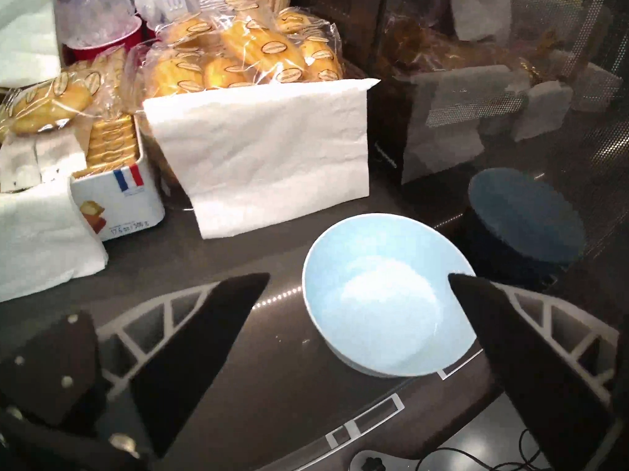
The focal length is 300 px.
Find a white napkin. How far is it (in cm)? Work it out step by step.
Pixel: (266, 155)
Opposite edges: (173, 169), (366, 146)
Size in pixels = √((366 - 173)² + (169 - 146)²) = 194 px
Actual size ≈ 16.2 cm
Distance from the camera = focal length × actual size / size in pixels = 300 × 16.2 / 194 = 25.1 cm
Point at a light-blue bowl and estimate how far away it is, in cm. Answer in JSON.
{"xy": [384, 307], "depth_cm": 22.8}
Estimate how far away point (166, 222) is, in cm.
24.8
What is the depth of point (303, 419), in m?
0.168
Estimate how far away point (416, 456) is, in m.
0.782
